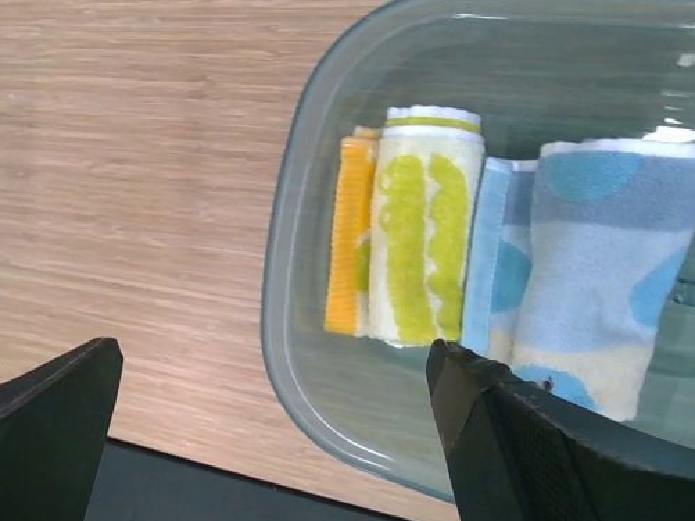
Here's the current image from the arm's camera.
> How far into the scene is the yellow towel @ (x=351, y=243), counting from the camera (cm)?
31.9
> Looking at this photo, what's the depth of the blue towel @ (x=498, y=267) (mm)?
303
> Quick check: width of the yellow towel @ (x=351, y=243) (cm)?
2.1
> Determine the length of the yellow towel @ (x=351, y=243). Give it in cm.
12.2
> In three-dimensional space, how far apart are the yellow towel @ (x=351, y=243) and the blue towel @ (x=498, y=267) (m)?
0.083
